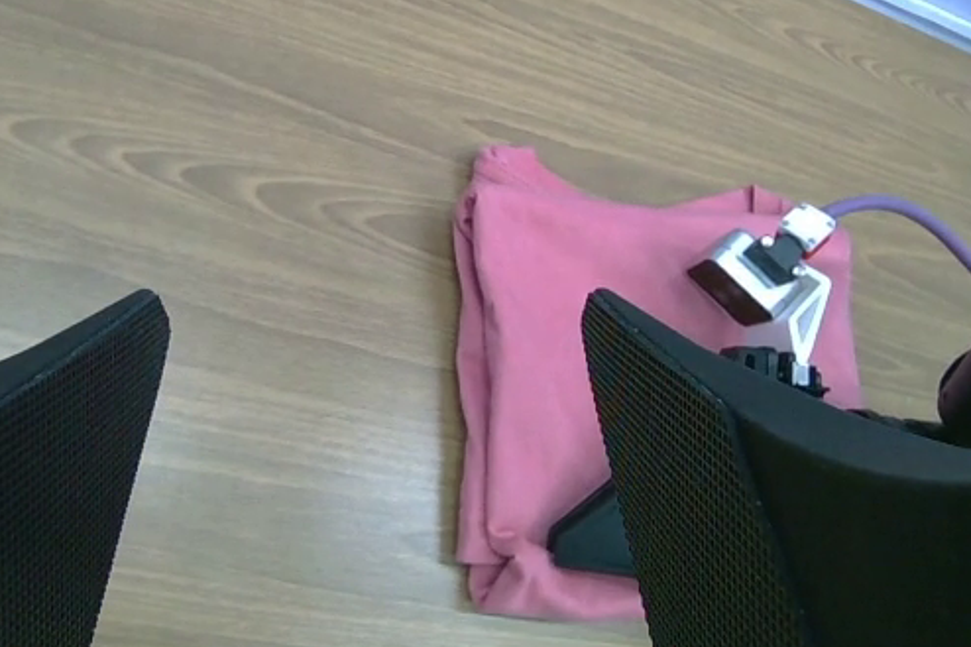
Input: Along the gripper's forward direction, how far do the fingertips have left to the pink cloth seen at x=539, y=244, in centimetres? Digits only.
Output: 15.2
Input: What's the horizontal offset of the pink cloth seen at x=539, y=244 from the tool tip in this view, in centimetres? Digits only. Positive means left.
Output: -7.5
